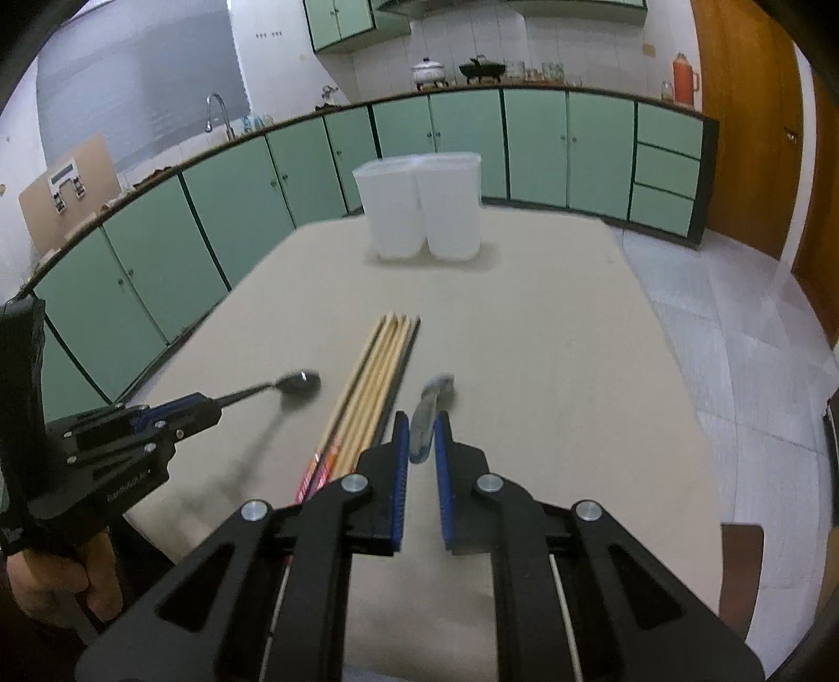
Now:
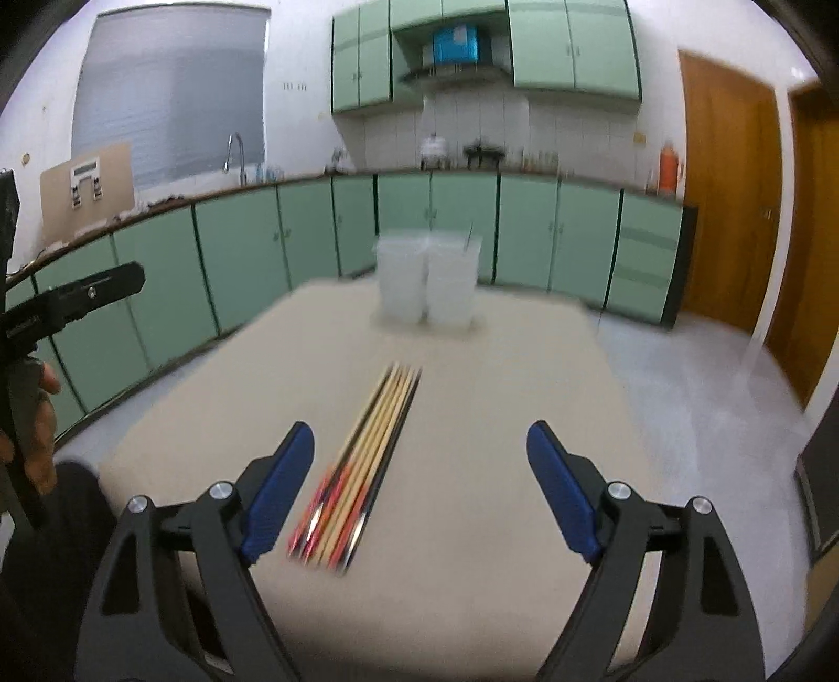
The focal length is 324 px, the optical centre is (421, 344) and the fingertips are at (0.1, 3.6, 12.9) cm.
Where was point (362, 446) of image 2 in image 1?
[354, 410]
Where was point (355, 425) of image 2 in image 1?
[347, 385]
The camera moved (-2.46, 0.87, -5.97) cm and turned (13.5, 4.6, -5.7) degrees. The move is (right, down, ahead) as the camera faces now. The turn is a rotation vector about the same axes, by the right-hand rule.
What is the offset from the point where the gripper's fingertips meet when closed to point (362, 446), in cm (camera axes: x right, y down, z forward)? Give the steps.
Match in image 1: (354, 410)
Lens distortion: small
Corrected for the turn = (354, 410) rotated by (-13.5, -4.6, 5.7) degrees = (309, 488)
Shift in x = 309 - 362 = -53 px
Pixels from centre = 309 - 421 = -112 px
Depth = (focal length * move right - pixels from centre * move ahead) / shift = (324 * (-2.46) - (-112) * (-5.97)) / (-53) = (-797.04 - 668.64) / (-53) = -1465.68 / (-53) = 27.7 cm
Right of the camera: about -5.3 cm
Down from the camera: about 9.2 cm
Offset = (right, down, depth) - fingertips = (-5.3, 9.2, 27.7) - (0.1, 3.6, 12.9) = (-5.4, 5.6, 14.8) cm
Is that point where the fingertips would close? no
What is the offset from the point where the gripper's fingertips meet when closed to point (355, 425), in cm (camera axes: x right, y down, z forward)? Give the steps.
Match in image 1: (347, 385)
Lens distortion: small
Corrected for the turn = (347, 385) rotated by (-13.5, -4.6, 5.7) degrees = (306, 459)
Shift in x = 306 - 355 = -49 px
Pixels from centre = 306 - 421 = -115 px
Depth = (focal length * move right - pixels from centre * move ahead) / shift = (324 * (-2.46) - (-115) * (-5.97)) / (-49) = (-797.04 - 686.55) / (-49) = -1483.59 / (-49) = 30.3 cm
Right of the camera: about -6.4 cm
Down from the camera: about 7.9 cm
Offset = (right, down, depth) - fingertips = (-6.4, 7.9, 30.3) - (0.1, 3.6, 12.9) = (-6.5, 4.3, 17.4) cm
Is that point where the fingertips would close? no
